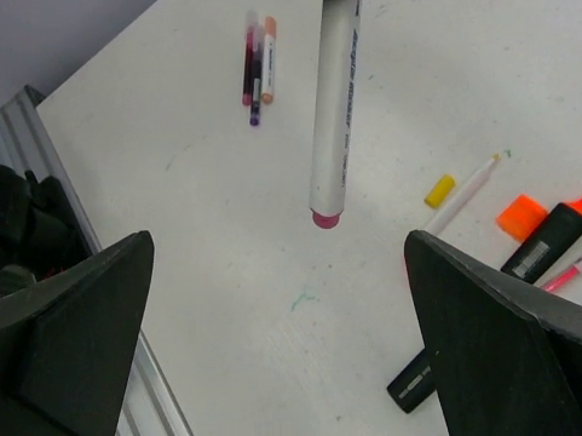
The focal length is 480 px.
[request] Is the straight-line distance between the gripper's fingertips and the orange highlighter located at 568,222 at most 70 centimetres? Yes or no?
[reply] yes
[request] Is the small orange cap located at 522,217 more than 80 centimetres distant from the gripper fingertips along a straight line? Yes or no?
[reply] no
